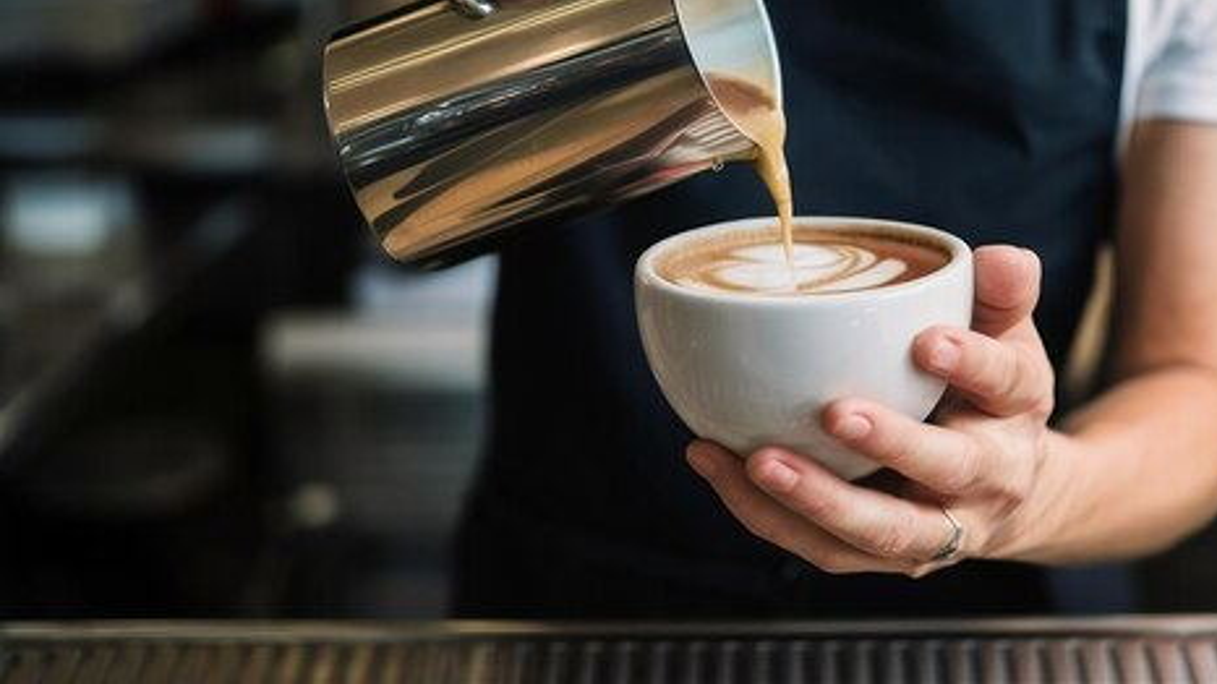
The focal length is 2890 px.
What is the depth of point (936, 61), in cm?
108.4
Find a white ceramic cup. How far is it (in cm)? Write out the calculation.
Location: (795, 343)
Edge pixels: (648, 361), (970, 325)
Size in pixels = √((970 - 648)² + (361 - 325)²) = 324 px
Actual size ≈ 8.8 cm
Depth = focal length × actual size / size in pixels = 2890 × 8.8 / 324 = 78.5 cm
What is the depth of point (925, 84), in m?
1.09
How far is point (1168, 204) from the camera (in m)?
1.06
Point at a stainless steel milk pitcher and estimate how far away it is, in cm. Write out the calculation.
Location: (544, 87)
Edge pixels: (340, 160), (763, 9)
Size in pixels = √((763 - 340)² + (160 - 9)²) = 449 px
Actual size ≈ 13.4 cm
Depth = focal length × actual size / size in pixels = 2890 × 13.4 / 449 = 86.2 cm
